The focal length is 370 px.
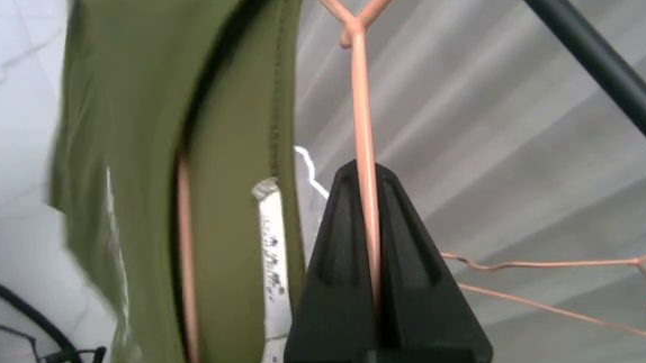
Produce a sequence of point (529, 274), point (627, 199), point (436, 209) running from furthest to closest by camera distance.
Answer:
point (436, 209) → point (529, 274) → point (627, 199)

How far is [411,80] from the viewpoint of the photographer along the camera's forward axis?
46.01 inches

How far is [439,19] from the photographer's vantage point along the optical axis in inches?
41.39

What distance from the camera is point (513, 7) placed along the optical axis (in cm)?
89.4

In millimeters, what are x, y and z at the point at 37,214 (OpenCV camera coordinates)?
(-805, 92, 1033)

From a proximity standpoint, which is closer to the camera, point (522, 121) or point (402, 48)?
point (522, 121)

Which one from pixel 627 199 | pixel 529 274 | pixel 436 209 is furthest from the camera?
pixel 436 209

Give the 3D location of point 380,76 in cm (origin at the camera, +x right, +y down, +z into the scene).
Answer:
(20.2, -36.4, 125.7)

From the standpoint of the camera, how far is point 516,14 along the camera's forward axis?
896 mm

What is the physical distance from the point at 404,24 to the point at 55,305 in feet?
4.152

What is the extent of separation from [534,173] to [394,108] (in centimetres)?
49.2

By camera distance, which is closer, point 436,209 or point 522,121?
point 522,121

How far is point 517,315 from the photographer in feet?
3.448

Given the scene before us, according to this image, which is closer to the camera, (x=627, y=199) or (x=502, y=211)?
(x=627, y=199)

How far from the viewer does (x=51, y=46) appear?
1.347 meters

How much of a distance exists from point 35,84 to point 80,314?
2.651 feet

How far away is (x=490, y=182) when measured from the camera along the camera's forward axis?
1.044m

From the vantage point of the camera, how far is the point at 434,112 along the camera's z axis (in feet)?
3.709

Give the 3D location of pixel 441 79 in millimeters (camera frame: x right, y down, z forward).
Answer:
(360, -311, 1090)

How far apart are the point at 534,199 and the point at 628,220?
0.683ft

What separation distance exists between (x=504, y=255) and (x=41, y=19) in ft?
6.018

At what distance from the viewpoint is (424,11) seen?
42.63 inches

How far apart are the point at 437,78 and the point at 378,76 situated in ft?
0.748
